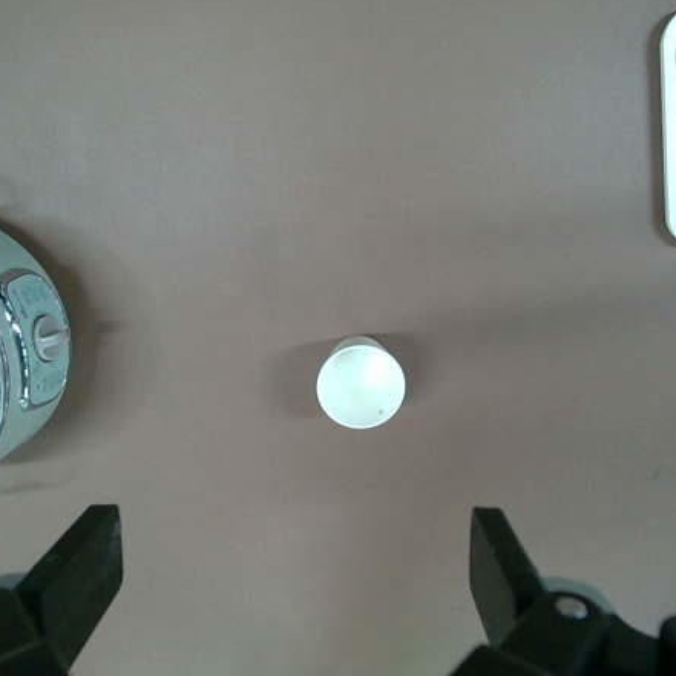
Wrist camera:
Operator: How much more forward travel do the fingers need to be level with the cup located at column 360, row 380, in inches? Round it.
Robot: Roughly 14 in
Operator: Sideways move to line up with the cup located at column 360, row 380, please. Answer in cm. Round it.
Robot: Right by 3 cm
